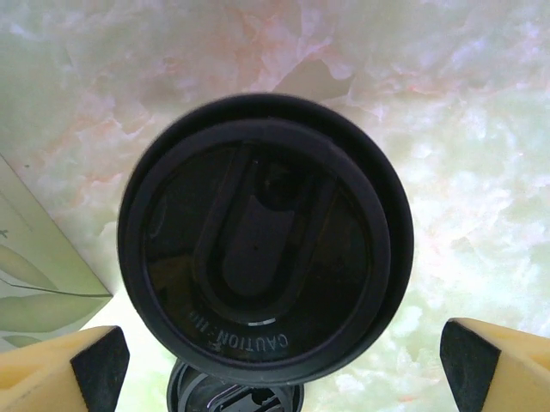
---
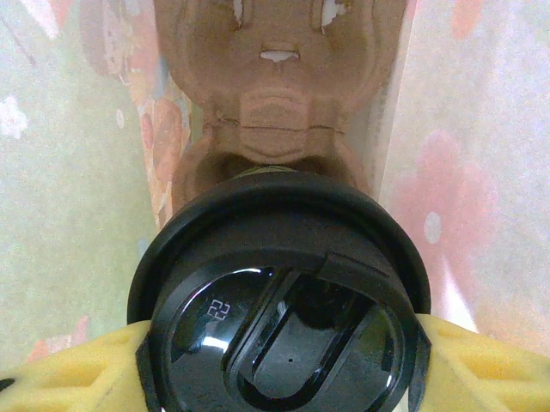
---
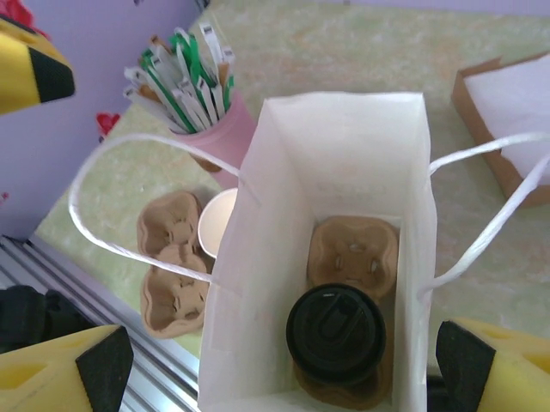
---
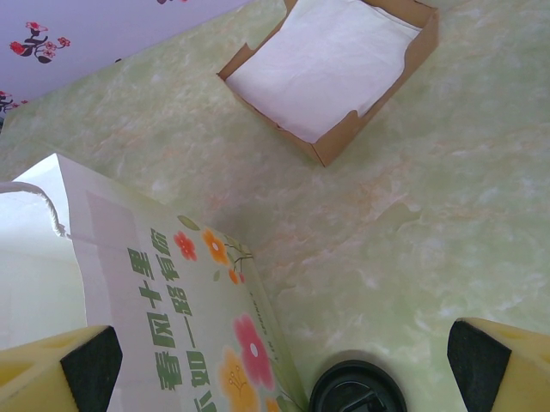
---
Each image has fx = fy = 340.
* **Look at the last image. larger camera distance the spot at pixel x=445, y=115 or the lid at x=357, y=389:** The spot at pixel x=445, y=115.
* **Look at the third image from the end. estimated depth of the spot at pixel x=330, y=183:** 3.7 inches.
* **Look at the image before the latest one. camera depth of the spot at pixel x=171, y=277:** 19.0 inches.
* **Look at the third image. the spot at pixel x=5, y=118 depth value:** 24.5 inches.
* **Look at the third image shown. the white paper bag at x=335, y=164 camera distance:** 12.4 inches.
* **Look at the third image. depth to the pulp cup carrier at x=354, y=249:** 17.5 inches.
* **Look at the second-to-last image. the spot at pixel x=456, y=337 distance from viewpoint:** 3.3 inches.
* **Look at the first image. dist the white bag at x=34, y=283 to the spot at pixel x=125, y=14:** 6.2 inches.
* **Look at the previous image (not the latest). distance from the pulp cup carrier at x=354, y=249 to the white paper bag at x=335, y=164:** 6.6 inches.
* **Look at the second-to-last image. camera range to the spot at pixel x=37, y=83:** 6.9 inches.
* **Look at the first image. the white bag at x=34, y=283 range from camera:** 6.8 inches.
